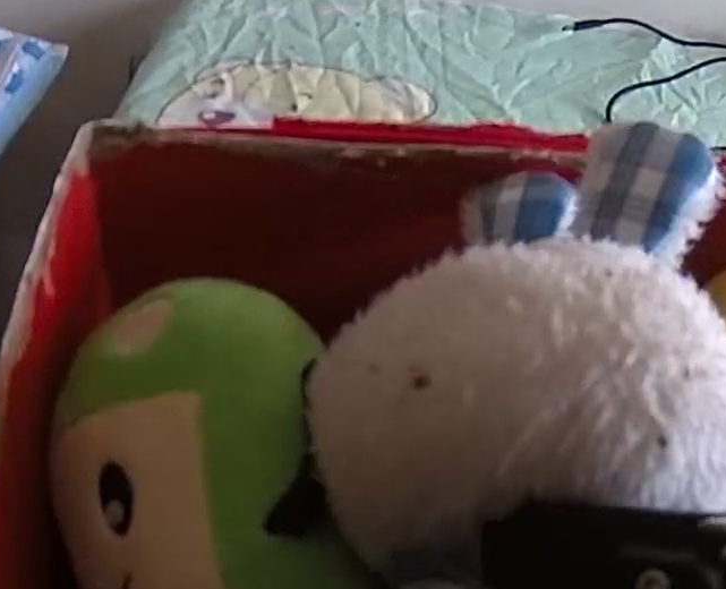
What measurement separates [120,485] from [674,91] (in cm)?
48.7

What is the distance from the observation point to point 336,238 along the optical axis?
0.230 meters

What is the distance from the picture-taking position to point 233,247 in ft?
0.756

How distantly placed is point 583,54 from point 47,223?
45.4 cm

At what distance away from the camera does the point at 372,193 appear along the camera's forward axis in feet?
0.728

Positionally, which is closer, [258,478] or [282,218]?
[258,478]

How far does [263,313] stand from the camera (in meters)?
0.168

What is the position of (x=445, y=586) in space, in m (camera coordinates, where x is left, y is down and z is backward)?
(-0.012, 0.047, -0.131)

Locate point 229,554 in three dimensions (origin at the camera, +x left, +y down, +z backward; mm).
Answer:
(25, 44, -143)

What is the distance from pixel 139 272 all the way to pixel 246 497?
4.14 inches

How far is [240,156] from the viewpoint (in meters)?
0.213

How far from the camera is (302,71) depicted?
497mm

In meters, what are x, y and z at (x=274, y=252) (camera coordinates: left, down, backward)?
(0.024, -0.012, -0.232)

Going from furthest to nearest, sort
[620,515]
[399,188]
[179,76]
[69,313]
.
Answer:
[179,76], [399,188], [69,313], [620,515]

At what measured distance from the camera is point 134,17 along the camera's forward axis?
23.99 inches

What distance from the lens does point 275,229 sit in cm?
22.7

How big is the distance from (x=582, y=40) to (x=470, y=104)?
13.7cm

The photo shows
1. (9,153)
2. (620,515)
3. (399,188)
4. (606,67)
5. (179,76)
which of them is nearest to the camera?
(620,515)

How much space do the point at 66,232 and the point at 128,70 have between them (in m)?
0.491

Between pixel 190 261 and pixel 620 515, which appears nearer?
pixel 620 515

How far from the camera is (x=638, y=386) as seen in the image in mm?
120

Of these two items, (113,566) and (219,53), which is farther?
(219,53)

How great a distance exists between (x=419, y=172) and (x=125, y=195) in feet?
0.255
